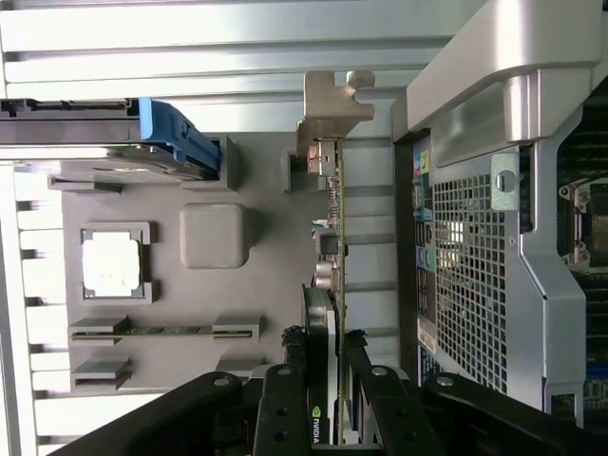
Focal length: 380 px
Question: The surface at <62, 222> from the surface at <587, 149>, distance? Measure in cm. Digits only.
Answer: 42.0

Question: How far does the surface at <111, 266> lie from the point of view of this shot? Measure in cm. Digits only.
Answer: 28.6

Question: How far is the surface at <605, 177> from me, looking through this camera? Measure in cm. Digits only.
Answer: 29.0

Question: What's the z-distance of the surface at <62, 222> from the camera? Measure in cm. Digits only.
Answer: 29.9

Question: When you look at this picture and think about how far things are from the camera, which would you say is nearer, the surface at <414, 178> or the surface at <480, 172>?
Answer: surface at <480, 172>

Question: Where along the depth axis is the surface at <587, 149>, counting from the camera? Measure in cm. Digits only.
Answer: 28.8

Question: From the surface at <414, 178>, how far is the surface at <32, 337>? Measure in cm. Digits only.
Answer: 33.9

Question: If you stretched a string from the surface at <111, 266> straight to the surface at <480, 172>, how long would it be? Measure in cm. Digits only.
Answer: 26.3

